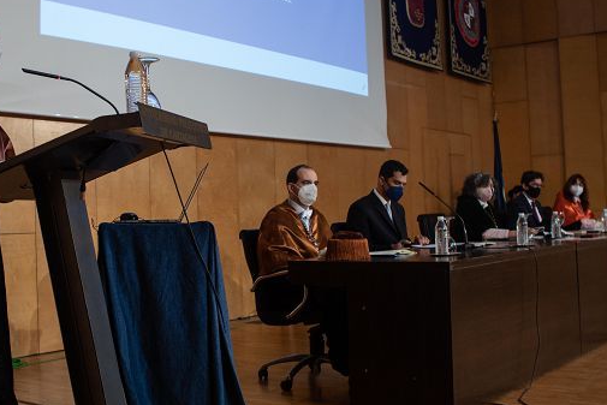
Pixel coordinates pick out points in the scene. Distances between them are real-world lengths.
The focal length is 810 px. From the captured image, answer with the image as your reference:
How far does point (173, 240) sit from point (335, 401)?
4.52ft

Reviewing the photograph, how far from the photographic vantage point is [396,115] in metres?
8.15

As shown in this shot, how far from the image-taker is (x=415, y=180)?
27.4ft

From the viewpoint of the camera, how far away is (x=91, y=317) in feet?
5.98

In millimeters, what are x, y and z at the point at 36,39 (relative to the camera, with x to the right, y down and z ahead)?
(-1426, -875, 4208)

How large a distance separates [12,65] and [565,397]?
3057 millimetres

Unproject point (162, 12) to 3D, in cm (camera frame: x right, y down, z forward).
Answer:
(-87, -118, 495)

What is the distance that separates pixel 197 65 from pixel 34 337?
78.7 inches

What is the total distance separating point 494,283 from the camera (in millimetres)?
3316

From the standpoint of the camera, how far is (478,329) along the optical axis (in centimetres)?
319

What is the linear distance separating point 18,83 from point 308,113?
279 centimetres

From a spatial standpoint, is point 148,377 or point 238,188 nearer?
point 148,377

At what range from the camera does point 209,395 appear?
2.30 meters

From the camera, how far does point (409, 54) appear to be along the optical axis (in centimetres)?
838

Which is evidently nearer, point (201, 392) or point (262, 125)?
point (201, 392)

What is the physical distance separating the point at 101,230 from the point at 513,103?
8.80 metres

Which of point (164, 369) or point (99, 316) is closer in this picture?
point (99, 316)

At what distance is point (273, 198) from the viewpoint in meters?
6.27

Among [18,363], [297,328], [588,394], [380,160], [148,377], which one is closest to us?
[148,377]

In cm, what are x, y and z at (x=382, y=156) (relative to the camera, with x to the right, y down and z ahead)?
(73, -43, 778)

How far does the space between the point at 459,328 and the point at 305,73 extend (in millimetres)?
3747

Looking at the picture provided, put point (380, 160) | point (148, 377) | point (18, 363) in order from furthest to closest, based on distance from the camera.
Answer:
point (380, 160), point (18, 363), point (148, 377)

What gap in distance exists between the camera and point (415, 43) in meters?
8.54
